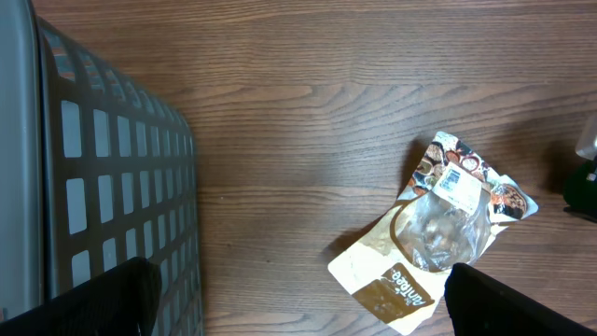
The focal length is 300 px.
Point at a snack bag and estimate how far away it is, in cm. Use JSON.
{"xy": [440, 227], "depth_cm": 34.2}
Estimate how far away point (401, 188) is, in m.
0.370
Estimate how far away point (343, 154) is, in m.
0.372
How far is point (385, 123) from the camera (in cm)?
36.8
